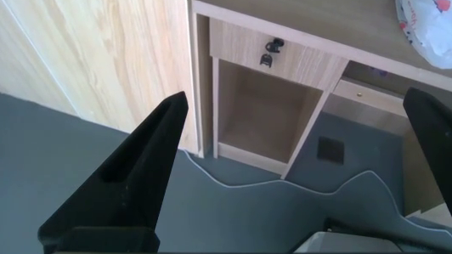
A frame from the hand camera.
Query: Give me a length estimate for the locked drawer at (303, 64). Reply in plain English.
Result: The overall length of the locked drawer at (303, 64) works out to 11.3 in.
